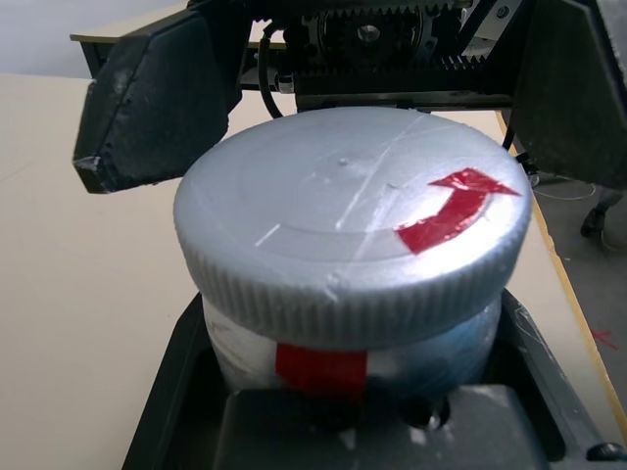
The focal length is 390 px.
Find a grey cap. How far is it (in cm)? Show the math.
Location: (318, 235)
Edge pixels: (176, 228), (525, 228)
Apparent size = 525 − 176 = 349 px
Physical size ≈ 5.7 cm
Depth = focal length × physical size ÷ apparent size = 390 × 5.7 ÷ 349 = 6.4 cm
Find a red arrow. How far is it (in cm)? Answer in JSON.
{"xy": [471, 185], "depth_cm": 6.7}
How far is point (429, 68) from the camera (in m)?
0.128
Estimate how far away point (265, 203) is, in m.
0.066
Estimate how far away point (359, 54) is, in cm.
12.9
